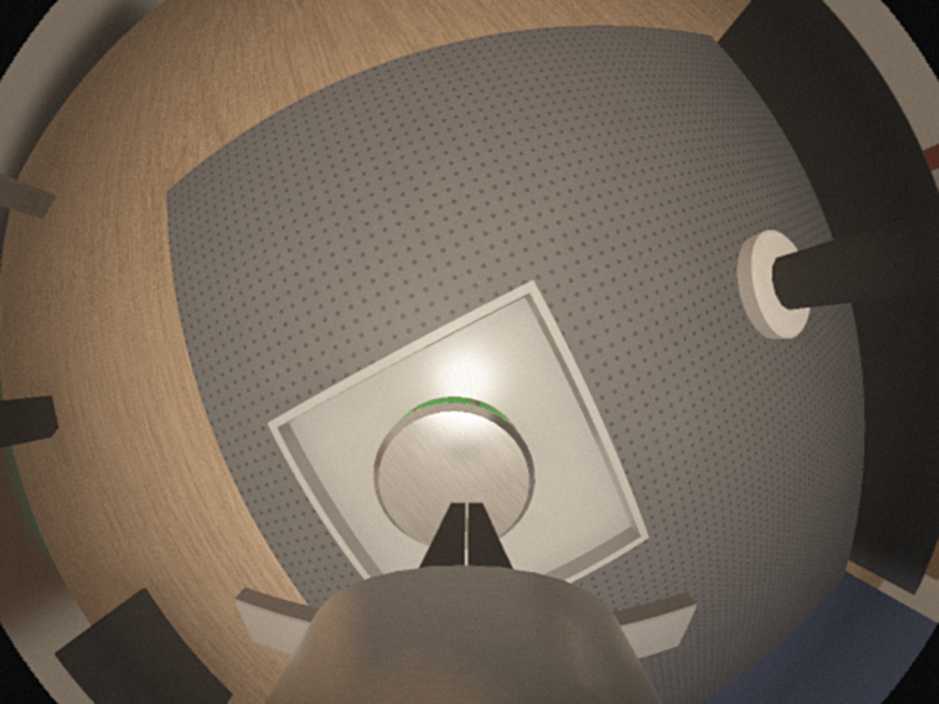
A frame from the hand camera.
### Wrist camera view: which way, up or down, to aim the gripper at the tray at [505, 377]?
Nudge it up.

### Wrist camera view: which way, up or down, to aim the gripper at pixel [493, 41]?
Nudge it up.

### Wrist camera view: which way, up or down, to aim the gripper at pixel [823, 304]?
Nudge it up.

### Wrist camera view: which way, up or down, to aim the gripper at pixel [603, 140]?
Nudge it up.

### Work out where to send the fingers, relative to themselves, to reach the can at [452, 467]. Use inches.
Travel 0.3 inches left, 0.2 inches up and 1.5 inches forward.

